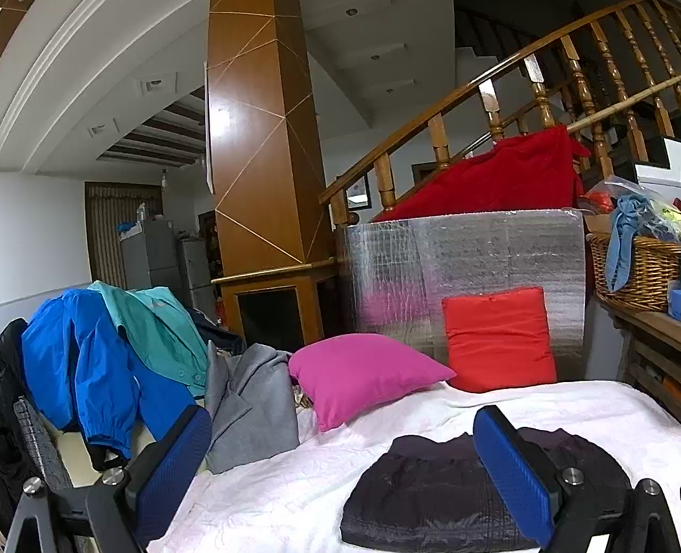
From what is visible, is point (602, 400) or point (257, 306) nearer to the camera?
point (602, 400)

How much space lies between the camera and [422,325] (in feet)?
4.191

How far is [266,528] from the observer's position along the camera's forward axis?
1.525 feet

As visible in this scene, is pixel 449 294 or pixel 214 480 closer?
pixel 214 480

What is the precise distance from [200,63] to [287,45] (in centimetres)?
159.4

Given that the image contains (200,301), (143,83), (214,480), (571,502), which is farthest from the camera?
(200,301)

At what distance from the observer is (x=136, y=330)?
2.462 ft

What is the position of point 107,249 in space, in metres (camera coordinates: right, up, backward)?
(-3.277, 0.493, -3.726)

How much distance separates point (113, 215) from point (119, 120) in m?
1.799

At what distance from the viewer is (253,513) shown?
51.1cm

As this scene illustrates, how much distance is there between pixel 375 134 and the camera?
177.55 inches

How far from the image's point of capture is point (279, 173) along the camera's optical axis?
3.810ft

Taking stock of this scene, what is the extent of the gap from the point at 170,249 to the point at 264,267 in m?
3.777

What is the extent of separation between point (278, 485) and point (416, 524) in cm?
35.5

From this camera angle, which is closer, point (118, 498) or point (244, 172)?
point (118, 498)

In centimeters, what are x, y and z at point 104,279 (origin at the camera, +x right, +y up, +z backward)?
(-330.9, 6.9, -367.6)

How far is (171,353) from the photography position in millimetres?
805

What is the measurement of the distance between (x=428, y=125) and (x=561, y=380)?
47.46 inches

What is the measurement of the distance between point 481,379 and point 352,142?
4379mm

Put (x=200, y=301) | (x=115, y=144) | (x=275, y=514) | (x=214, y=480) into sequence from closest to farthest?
1. (x=275, y=514)
2. (x=214, y=480)
3. (x=115, y=144)
4. (x=200, y=301)

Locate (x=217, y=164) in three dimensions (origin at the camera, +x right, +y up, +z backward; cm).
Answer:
(-50.8, 48.2, -123.6)

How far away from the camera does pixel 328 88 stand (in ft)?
10.446

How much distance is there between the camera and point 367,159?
1306 mm
